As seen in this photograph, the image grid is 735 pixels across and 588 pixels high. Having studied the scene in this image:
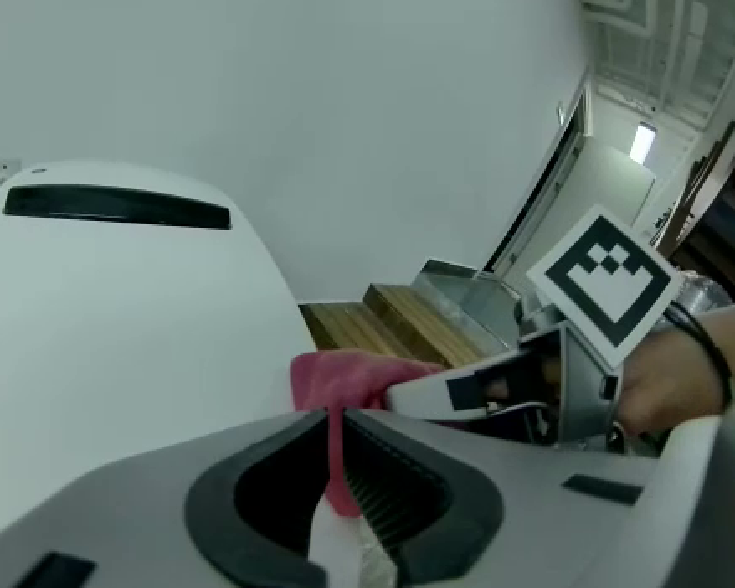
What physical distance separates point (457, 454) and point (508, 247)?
321.6 centimetres

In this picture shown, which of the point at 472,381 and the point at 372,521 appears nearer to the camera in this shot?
the point at 372,521

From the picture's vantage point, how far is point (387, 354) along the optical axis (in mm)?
985

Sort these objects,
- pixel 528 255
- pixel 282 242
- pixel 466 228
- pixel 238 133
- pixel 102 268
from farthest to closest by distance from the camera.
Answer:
pixel 528 255
pixel 466 228
pixel 282 242
pixel 238 133
pixel 102 268

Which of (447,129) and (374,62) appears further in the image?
(447,129)

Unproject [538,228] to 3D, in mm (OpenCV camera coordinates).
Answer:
(1931, -716, 2579)

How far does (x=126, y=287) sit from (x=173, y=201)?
15.3 centimetres

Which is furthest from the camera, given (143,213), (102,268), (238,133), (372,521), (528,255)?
(528,255)

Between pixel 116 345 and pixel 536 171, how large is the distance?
230.8 centimetres

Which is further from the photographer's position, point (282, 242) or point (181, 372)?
point (282, 242)

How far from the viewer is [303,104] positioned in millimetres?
525

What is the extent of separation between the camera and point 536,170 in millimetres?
1623

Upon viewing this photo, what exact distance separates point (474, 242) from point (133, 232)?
175.3cm

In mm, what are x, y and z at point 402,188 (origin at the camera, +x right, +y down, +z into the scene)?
(141, -402, 928)

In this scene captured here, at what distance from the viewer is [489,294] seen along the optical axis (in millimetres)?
1921

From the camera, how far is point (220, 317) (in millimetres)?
224

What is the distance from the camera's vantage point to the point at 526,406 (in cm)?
13.0

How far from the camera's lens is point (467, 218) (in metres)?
1.382

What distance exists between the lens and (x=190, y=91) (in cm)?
35.4

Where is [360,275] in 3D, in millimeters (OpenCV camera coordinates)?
(-28, -81, 1103)

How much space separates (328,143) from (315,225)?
0.848 feet

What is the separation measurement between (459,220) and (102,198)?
143.5 cm

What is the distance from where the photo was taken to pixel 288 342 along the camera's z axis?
0.862ft
